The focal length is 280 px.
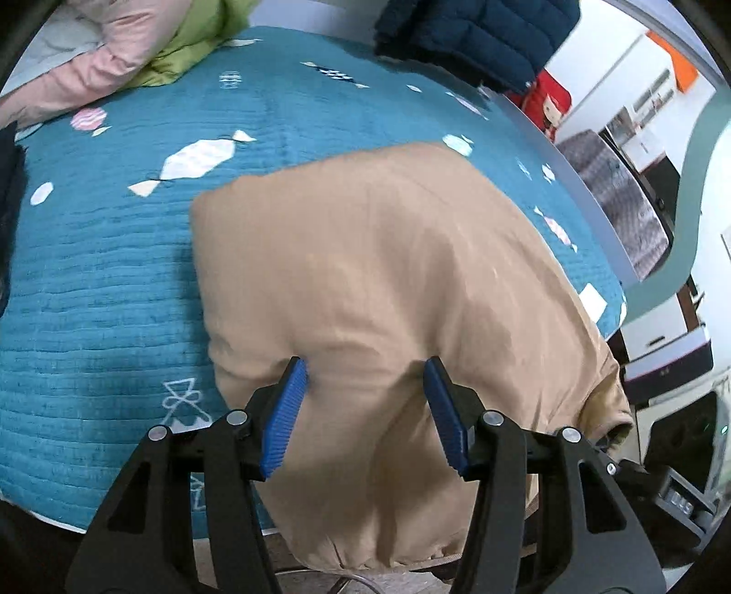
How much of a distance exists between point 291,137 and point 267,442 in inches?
14.57

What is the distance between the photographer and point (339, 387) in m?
0.117

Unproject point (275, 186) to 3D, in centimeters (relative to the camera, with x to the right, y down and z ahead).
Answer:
(-5.0, -6.1, 14.0)

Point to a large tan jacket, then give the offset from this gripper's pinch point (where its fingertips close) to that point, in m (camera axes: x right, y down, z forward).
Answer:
(388, 283), offset (0.011, -0.042, 0.005)

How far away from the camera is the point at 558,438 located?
6.3cm

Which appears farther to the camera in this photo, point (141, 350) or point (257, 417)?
point (141, 350)

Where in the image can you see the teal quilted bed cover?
(113, 283)

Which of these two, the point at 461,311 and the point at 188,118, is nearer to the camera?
the point at 461,311

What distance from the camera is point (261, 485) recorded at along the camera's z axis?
107 millimetres

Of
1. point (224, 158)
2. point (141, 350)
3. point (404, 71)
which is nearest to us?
point (141, 350)

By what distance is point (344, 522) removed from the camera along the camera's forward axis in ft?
0.320

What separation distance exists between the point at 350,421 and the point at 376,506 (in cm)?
4.3

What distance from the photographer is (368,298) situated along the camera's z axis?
0.129 metres

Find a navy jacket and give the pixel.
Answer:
[470, 33]

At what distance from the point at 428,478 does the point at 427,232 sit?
0.121 metres

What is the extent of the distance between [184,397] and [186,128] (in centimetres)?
33.0

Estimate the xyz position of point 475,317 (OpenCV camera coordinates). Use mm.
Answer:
(54, 10, 131)

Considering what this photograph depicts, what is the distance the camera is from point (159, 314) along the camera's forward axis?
0.575ft

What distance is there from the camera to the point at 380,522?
0.098 m

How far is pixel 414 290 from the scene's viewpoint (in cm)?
13.7

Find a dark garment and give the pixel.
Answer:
(10, 191)
